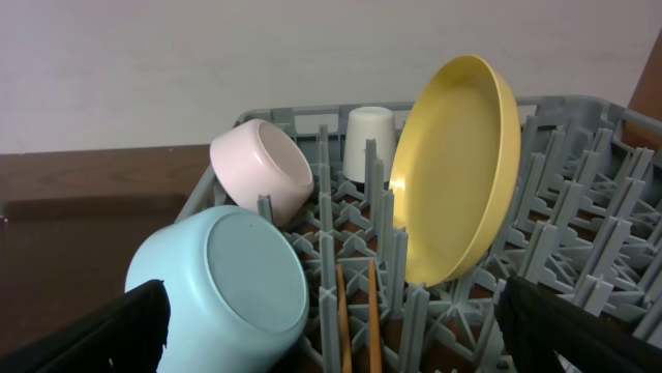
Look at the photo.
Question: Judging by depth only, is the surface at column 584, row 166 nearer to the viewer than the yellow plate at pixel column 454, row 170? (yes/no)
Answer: No.

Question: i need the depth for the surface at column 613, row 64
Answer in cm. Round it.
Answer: 56 cm.

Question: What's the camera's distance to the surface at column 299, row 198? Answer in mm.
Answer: 340 mm.

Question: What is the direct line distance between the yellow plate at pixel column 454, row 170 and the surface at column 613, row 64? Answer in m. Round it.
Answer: 0.49 m.

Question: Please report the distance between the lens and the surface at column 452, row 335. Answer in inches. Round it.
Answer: 10 in.

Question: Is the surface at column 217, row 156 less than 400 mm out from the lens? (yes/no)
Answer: Yes.

